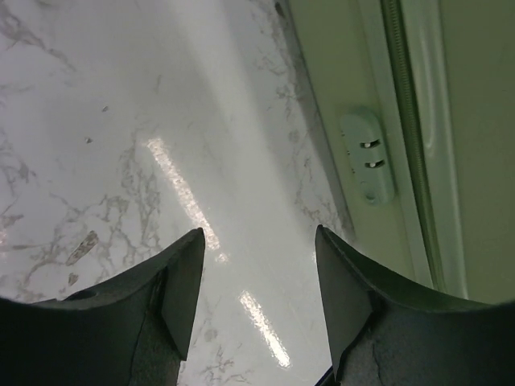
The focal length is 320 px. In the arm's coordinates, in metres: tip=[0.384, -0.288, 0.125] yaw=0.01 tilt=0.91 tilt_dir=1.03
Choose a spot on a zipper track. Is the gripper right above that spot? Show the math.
Zipper track: at (435, 261)
Where the gripper would land: (179, 201)
Gap right in the image ≈ 0.167 m
Gap up in the image ≈ -0.049 m
Image right, in the arm's axes = (cos(yaw), sin(yaw)) = (cos(0.01), sin(0.01)) = (1.000, 0.010)
Image up, in the arm's axes = (-sin(yaw), cos(yaw)) = (-0.010, 1.000)
Move = gap right × image right + gap up × image up = 0.167 × (1.000, 0.010) + (-0.049) × (-0.010, 1.000) = (0.167, -0.047) m
Target = tip + move = (0.384, -0.288) + (0.167, -0.047) = (0.551, -0.335) m
Distance to move = √(0.167² + (-0.047)²) = 0.173 m
Lined up (within 0.02 m)? 0.173 ≥ 0.02, so no
